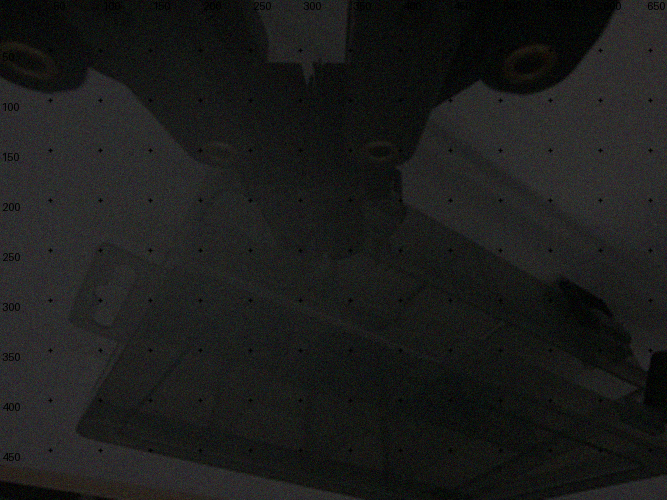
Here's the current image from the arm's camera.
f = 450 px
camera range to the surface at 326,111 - 8 cm
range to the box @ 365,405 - 19 cm
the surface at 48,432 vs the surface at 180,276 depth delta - 15 cm
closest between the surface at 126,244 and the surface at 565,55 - The surface at 565,55
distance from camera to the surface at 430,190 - 16 cm
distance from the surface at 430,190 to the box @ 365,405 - 9 cm
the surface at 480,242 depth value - 17 cm
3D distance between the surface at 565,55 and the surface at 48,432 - 31 cm
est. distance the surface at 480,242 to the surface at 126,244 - 14 cm
